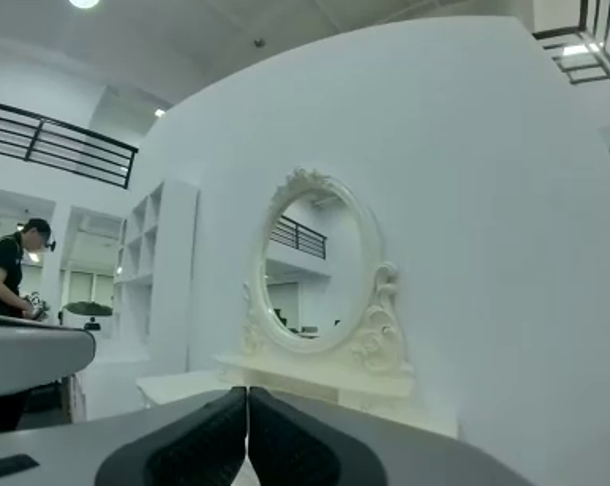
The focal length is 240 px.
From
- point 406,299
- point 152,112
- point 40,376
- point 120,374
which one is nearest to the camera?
point 40,376

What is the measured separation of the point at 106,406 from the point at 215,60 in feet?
18.314

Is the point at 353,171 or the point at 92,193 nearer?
the point at 353,171

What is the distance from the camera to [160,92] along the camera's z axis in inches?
141.96

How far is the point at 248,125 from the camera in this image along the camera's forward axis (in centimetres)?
137.0

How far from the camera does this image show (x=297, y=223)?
0.999 meters

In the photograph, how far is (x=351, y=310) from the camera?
737 millimetres

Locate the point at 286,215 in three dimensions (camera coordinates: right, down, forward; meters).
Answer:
(-0.076, -0.120, 1.040)

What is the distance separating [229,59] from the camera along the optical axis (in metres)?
4.034

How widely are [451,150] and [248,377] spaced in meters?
1.029

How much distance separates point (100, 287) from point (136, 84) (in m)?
4.444

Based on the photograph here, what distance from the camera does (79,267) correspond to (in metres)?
3.759

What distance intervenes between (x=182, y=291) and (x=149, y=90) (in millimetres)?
4330

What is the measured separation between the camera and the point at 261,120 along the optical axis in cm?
130.7

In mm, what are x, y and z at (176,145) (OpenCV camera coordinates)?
(-1201, -986, 2044)

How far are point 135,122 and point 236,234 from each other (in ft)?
14.348

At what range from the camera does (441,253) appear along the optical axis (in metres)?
0.674

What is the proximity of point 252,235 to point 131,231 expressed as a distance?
124.2cm

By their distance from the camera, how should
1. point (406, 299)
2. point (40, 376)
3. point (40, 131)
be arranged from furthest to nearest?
1. point (40, 131)
2. point (406, 299)
3. point (40, 376)

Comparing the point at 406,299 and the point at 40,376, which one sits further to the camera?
the point at 406,299

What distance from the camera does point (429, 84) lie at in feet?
2.625

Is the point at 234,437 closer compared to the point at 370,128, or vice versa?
the point at 234,437

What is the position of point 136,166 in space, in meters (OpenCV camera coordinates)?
(-2.405, -1.216, 2.921)
